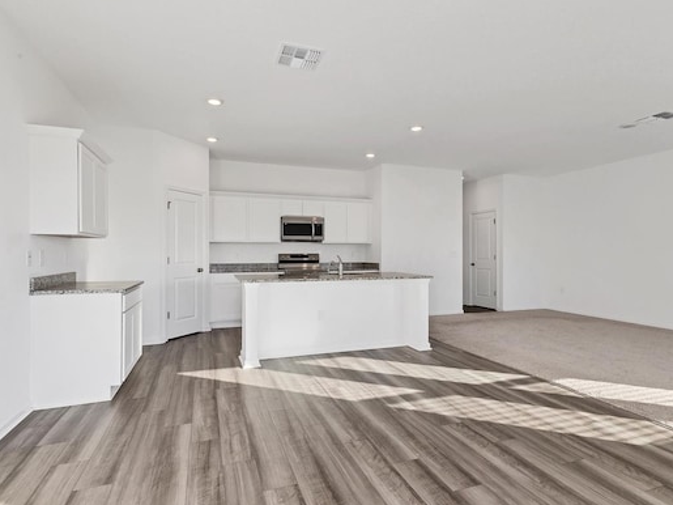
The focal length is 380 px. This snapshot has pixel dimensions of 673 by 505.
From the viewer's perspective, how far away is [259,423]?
109 inches

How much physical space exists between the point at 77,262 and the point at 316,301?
9.05 feet

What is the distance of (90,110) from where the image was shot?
14.4 ft

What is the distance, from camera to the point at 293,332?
4.57 m

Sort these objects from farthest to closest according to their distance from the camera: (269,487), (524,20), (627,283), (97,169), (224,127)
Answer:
(627,283) → (224,127) → (97,169) → (524,20) → (269,487)

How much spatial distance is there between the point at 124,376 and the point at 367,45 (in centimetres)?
348

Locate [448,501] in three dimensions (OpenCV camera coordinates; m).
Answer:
(0.56, 1.25, 1.90)

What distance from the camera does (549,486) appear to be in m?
2.03

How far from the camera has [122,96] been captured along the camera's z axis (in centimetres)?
394

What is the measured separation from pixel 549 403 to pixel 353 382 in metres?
1.67

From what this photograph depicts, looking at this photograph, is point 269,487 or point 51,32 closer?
point 269,487

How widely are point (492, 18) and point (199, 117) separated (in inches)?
131

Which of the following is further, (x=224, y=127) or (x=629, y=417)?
(x=224, y=127)

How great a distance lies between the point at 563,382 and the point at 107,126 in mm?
6055

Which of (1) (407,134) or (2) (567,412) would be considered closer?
(2) (567,412)

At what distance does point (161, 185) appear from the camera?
17.0ft

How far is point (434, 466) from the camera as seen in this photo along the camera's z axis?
2214 mm

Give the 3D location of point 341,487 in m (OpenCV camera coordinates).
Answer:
(0.03, 1.25, 2.01)

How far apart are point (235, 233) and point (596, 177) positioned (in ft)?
22.5

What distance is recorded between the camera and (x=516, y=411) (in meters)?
3.00

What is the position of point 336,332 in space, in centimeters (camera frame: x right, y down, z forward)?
(0, 102, 476)

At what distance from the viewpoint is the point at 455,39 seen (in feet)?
9.63

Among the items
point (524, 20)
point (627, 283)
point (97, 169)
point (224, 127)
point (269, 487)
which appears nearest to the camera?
point (269, 487)
